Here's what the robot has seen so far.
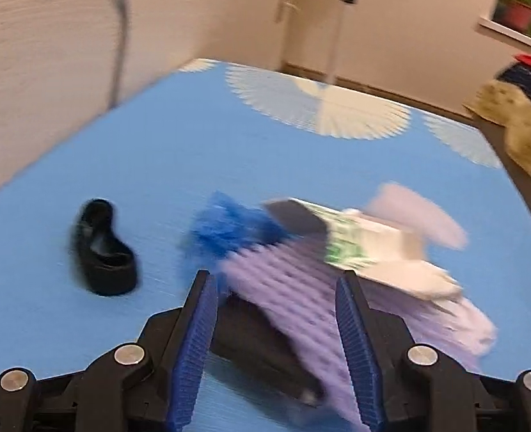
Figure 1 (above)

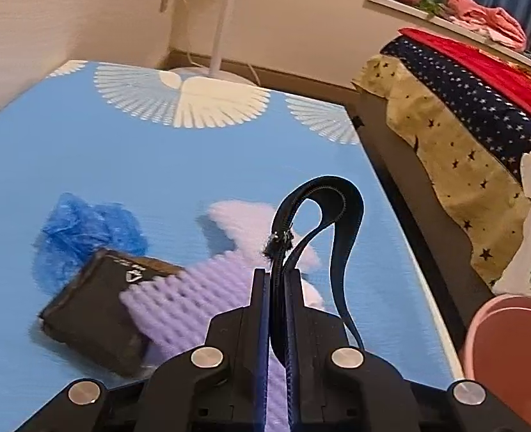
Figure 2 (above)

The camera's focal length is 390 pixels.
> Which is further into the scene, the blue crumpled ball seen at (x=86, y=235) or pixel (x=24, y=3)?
pixel (x=24, y=3)
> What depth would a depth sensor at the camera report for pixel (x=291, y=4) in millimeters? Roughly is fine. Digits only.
1381
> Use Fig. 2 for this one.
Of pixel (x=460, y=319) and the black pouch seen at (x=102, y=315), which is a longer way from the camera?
pixel (x=460, y=319)
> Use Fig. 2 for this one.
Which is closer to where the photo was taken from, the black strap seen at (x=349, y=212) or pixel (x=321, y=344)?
pixel (x=321, y=344)
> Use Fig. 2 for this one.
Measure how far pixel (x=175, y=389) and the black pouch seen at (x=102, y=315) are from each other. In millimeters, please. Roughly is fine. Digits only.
160
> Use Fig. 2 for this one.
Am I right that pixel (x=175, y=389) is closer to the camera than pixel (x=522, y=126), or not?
yes
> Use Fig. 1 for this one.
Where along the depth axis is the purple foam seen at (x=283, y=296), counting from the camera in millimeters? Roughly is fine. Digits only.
194
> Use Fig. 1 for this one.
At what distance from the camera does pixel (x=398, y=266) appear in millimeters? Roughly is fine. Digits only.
200
